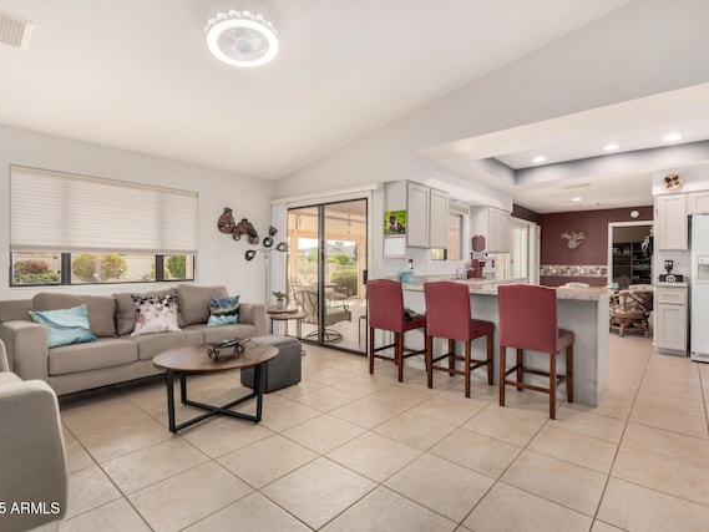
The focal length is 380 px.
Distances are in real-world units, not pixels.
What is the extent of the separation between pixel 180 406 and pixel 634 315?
6896 millimetres

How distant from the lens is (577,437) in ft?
8.57

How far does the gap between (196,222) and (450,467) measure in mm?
4533

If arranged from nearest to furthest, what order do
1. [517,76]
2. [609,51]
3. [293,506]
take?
[293,506] < [609,51] < [517,76]

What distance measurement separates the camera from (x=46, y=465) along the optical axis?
5.62 feet

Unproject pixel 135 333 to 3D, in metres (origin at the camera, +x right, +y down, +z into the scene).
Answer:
(-2.23, 0.69, 3.96)

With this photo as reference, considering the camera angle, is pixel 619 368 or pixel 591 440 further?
pixel 619 368

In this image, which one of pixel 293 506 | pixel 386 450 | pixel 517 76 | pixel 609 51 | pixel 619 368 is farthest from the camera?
pixel 619 368

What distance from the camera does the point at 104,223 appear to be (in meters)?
4.54

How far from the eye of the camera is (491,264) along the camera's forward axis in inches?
266

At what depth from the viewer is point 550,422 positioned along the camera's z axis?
2.86 meters

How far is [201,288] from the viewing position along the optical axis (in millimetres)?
4737

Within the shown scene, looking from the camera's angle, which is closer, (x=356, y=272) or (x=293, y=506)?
(x=293, y=506)

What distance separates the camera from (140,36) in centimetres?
290

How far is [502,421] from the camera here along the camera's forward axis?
2.89 metres

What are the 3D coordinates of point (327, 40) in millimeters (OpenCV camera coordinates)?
(-218, -1844, 3108)

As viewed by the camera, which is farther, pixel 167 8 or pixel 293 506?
pixel 167 8

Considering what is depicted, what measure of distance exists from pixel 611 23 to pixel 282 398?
426 centimetres

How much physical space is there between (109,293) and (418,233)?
3.77 metres

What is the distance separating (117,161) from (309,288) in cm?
285

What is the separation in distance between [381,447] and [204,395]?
186 cm

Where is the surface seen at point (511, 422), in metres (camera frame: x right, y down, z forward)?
(1.21, 1.21, 2.86)

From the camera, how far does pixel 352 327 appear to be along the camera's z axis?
544cm
